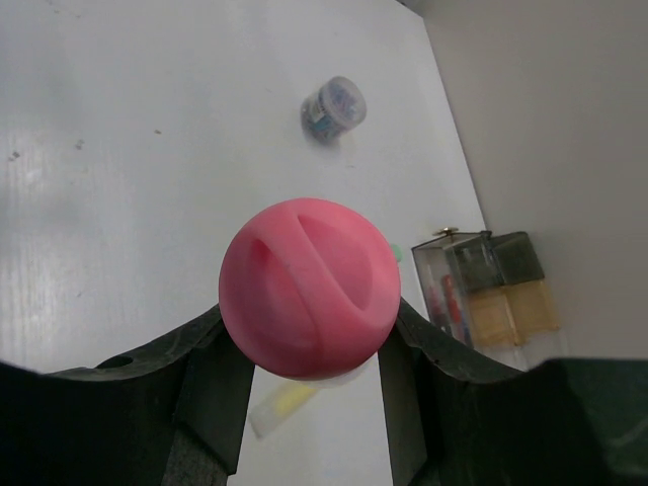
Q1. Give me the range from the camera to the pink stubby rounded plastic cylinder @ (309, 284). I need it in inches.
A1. 3.1 inches.

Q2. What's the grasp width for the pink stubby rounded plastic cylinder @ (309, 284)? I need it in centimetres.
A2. Looks like 4.0 centimetres.

